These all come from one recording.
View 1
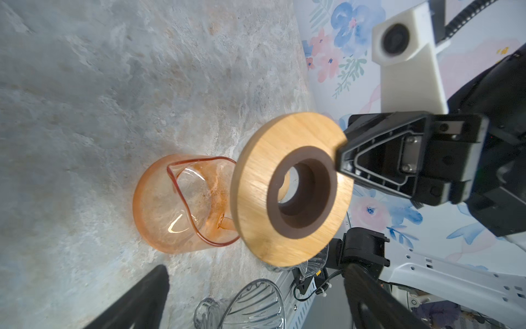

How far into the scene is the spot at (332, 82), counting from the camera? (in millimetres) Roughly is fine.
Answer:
In camera coordinates, the spot at (332, 82) has a depth of 612 mm.
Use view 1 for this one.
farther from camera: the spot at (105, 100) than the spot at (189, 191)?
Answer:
No.
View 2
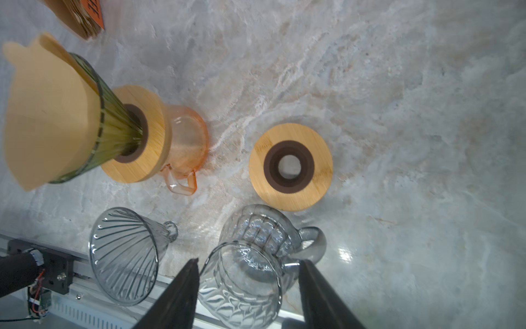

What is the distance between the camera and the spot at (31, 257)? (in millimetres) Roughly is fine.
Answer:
The z-distance from the camera to the spot at (31, 257) is 364 mm.
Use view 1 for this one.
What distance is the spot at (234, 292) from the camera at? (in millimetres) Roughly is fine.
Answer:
The spot at (234, 292) sits 267 mm from the camera.
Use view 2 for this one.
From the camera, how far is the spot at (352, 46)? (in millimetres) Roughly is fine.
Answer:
Along the camera's viewing axis, the spot at (352, 46) is 228 mm out.
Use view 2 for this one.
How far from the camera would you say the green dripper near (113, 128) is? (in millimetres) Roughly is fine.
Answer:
The distance between the lens and the green dripper near (113, 128) is 147 mm.
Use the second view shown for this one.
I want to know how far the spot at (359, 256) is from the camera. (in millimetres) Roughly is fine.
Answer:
The picture puts the spot at (359, 256) at a depth of 223 mm.
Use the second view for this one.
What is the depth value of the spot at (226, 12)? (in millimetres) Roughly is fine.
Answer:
The depth of the spot at (226, 12) is 277 mm.
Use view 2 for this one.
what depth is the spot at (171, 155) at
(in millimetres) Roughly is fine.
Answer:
The spot at (171, 155) has a depth from the camera of 204 mm.
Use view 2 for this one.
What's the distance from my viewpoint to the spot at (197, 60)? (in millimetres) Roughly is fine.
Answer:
The distance from the camera to the spot at (197, 60) is 291 mm.
